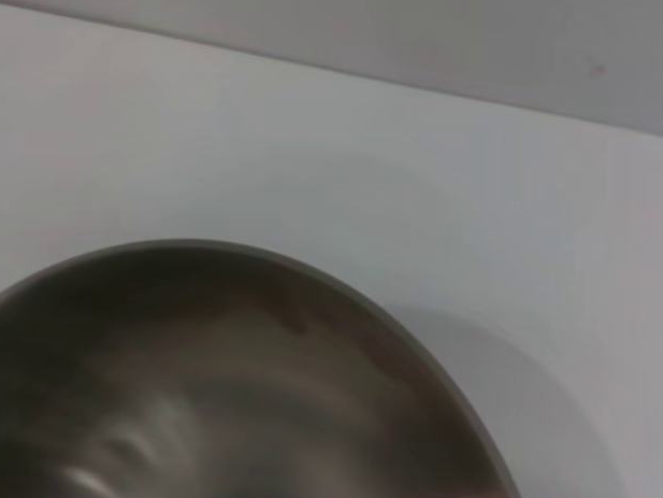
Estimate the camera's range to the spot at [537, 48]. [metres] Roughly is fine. 0.36 m
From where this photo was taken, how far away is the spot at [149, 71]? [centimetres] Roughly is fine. 47 cm
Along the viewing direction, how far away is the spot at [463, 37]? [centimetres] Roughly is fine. 38 cm
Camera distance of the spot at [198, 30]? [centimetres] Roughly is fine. 48 cm
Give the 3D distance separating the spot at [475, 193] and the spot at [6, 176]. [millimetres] 309 mm
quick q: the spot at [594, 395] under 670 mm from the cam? yep
